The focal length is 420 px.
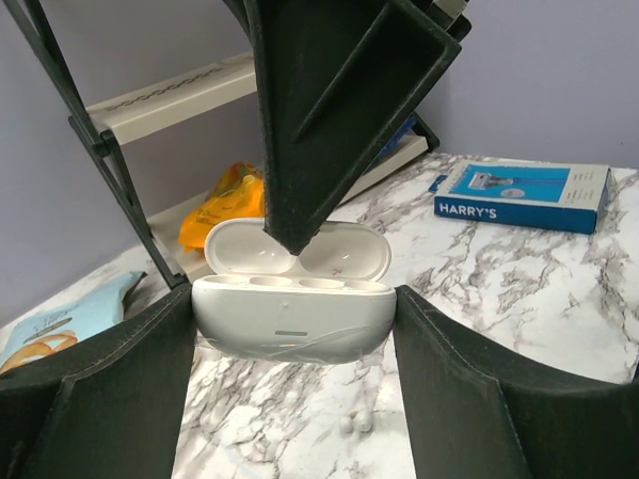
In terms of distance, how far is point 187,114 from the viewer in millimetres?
489

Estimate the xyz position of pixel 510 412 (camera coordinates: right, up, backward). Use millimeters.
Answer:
(28, -26, -62)

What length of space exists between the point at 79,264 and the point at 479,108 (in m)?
0.718

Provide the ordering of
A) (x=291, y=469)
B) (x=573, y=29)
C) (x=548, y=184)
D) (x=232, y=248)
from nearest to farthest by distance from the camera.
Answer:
(x=232, y=248), (x=291, y=469), (x=548, y=184), (x=573, y=29)

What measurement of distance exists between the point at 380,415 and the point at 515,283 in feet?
0.687

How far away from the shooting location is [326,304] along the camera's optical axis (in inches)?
4.99

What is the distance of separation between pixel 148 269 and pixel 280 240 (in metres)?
0.567

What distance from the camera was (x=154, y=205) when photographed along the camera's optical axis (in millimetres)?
732

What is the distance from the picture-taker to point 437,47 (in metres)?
0.121

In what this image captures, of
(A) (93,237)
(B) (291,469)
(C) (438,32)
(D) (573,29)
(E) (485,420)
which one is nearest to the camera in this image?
(E) (485,420)

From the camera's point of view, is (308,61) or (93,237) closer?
(308,61)

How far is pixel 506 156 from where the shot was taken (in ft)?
2.370

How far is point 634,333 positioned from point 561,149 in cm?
39.1

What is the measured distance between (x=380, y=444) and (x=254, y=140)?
662 millimetres

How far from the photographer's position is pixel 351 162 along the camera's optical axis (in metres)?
0.135

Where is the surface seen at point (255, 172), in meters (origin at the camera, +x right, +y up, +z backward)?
(-0.092, 0.097, -0.603)

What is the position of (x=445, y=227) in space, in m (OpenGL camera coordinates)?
(0.168, 0.015, -0.559)

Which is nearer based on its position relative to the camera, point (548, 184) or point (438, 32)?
point (438, 32)

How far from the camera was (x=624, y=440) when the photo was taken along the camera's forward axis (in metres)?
0.044

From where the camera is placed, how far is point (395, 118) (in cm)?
13.1

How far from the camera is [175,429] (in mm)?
120

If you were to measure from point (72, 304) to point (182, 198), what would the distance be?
0.285 m

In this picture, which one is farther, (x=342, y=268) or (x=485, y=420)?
(x=342, y=268)
